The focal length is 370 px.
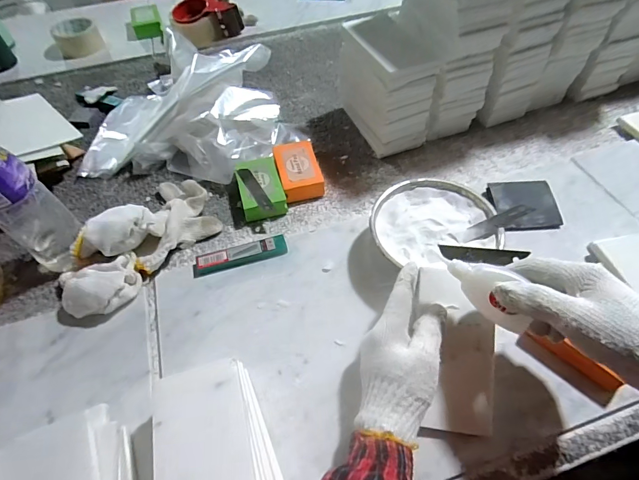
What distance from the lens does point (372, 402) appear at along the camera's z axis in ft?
1.05

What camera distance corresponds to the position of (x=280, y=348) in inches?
16.08

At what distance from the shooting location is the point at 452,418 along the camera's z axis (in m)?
0.35

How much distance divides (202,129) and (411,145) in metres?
0.33

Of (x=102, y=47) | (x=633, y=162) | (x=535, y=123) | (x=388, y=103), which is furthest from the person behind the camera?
(x=102, y=47)

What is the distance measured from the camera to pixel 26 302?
46.4cm

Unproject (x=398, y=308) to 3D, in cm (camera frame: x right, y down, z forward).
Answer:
(7.5, 6.5, 35.8)

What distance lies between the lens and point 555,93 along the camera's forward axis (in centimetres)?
63.8

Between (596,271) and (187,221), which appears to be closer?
(596,271)

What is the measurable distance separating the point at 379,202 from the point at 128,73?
61.1cm

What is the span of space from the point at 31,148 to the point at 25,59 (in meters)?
0.40

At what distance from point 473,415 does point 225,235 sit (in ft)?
1.18

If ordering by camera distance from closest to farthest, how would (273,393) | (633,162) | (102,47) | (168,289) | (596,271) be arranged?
(596,271)
(273,393)
(168,289)
(633,162)
(102,47)

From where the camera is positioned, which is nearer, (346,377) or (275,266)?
(346,377)

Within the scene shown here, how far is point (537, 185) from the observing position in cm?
52.2

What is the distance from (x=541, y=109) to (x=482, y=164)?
196 mm

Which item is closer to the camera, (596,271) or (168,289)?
(596,271)

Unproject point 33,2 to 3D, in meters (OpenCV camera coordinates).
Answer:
(-1.009, -0.839, 1.324)

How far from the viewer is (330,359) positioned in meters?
0.40

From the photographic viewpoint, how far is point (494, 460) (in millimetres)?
342

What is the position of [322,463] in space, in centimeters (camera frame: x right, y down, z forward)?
(0.3, 20.5, 34.4)

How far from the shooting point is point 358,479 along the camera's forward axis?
0.27 metres

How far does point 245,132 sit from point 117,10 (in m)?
0.60
